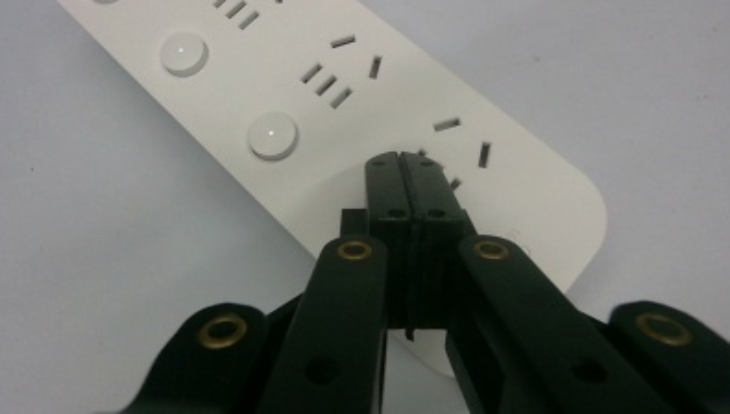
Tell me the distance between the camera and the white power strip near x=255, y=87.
128 mm.
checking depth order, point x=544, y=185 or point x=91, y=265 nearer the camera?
Point x=544, y=185.
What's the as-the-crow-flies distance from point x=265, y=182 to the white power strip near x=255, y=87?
32 mm.
